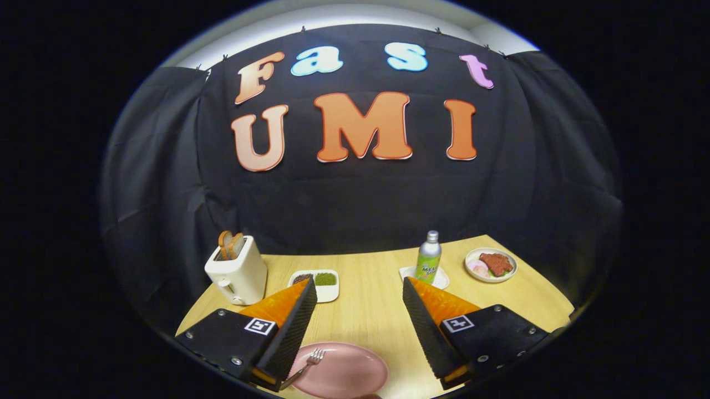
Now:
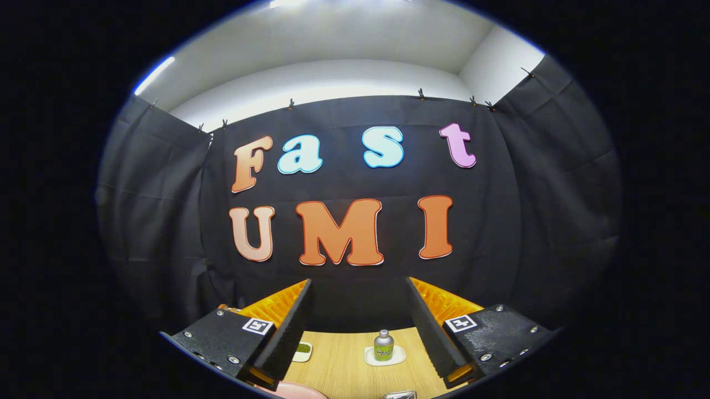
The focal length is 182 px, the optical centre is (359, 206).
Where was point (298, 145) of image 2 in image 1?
[314, 53]
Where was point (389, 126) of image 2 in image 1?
[410, 43]
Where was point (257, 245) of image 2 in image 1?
[265, 150]
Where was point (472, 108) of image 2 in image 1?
[487, 51]
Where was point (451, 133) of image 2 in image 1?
[470, 60]
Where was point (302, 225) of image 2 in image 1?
[321, 118]
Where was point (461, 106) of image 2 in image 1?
[477, 47]
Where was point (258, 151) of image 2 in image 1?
[267, 64]
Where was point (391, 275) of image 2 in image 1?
[420, 174]
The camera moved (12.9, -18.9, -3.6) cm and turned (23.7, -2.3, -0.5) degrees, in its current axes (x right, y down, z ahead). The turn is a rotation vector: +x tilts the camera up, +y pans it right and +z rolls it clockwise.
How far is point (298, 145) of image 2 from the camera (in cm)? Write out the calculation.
Same point in image 1: (314, 53)
Lens distortion: too large to triangulate
Estimated depth ~ 82.1 cm
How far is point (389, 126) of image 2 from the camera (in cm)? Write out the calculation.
Same point in image 1: (410, 43)
Lens distortion: too large to triangulate
Estimated depth ~ 80.9 cm
